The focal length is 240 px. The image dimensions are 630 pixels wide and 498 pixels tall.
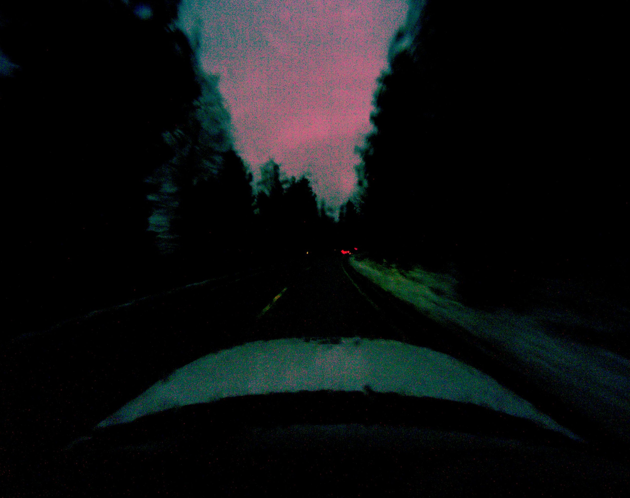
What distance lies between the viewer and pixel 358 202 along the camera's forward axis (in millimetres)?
37984

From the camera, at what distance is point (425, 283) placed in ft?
31.1

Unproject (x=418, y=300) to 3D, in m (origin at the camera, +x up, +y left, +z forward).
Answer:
(-1.50, -2.84, 6.76)

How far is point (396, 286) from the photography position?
9.48 m

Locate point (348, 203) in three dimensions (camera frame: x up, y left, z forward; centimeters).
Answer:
(718, -483, 3866)

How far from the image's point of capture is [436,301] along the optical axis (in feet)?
21.8

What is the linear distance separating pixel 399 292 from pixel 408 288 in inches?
57.5

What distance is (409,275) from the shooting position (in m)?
11.5

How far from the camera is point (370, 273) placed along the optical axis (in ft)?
46.6

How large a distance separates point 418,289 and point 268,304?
5571 millimetres

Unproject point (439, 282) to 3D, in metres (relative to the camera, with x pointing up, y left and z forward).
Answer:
(-1.29, -4.47, 8.78)

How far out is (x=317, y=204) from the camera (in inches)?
3087

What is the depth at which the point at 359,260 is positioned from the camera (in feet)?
91.9

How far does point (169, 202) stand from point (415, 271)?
52.5ft

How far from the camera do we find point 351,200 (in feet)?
124
